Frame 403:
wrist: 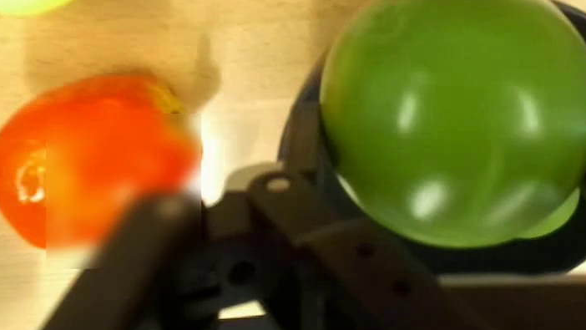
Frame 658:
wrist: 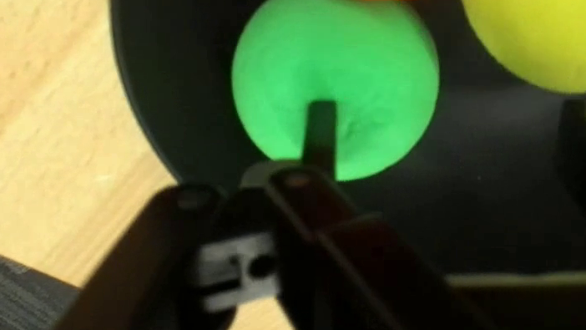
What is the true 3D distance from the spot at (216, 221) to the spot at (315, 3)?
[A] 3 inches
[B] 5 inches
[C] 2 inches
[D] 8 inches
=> [A] 3 inches
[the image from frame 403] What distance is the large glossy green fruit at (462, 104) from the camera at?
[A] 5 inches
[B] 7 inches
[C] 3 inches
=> [A] 5 inches
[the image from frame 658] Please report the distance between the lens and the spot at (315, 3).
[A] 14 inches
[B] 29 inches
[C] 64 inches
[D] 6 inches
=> [D] 6 inches
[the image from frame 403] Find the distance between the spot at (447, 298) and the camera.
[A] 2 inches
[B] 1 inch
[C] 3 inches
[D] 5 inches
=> [C] 3 inches
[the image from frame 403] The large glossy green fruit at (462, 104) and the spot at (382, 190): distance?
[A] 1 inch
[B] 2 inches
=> [A] 1 inch
